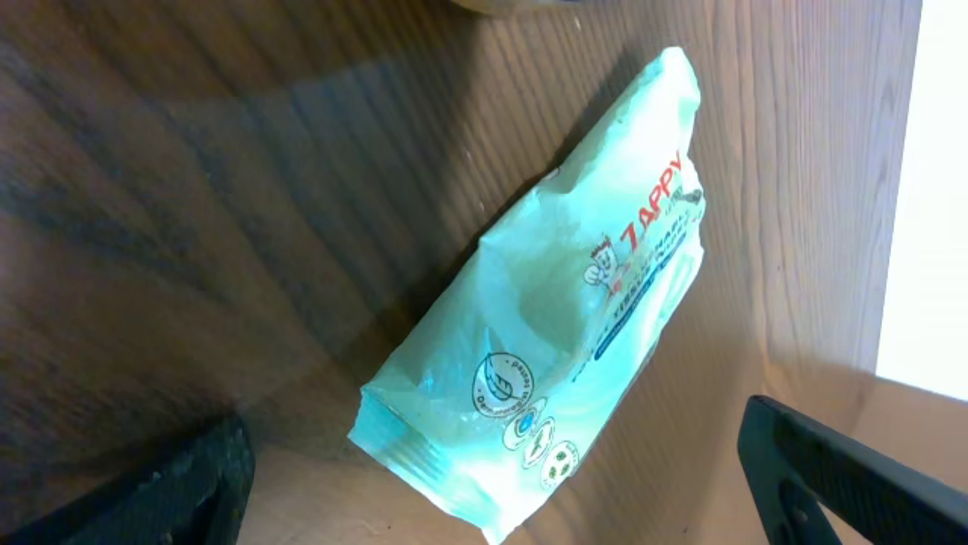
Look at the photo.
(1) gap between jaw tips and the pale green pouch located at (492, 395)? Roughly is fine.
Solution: Approximately 17 millimetres.
